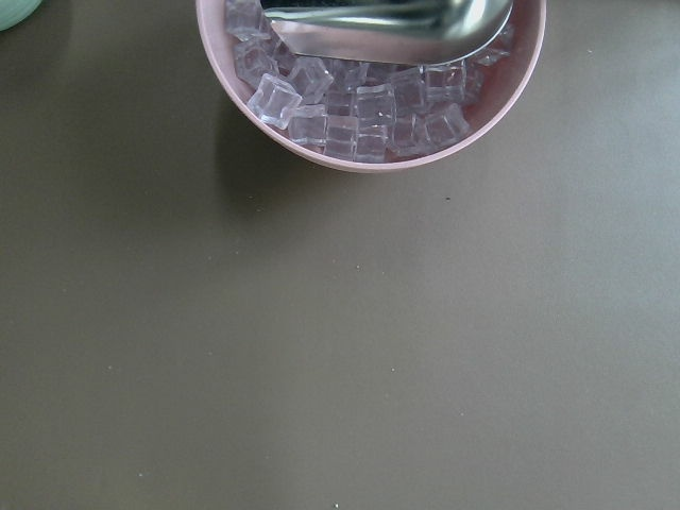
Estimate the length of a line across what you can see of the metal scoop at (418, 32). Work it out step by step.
Real size: about 13.0 cm
Edges: (276, 32), (498, 32)
Apparent size = 498 - 276 = 222 px
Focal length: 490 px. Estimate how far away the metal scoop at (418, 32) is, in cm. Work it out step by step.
Depth = focal length * real size / apparent size = 490 * 13.0 / 222 = 28.7 cm
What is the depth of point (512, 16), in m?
0.304
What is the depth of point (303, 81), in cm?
30.7
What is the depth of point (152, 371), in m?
0.345
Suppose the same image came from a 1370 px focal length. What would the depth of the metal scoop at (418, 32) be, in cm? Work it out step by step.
Depth = focal length * real size / apparent size = 1370 * 13.0 / 222 = 80.2 cm
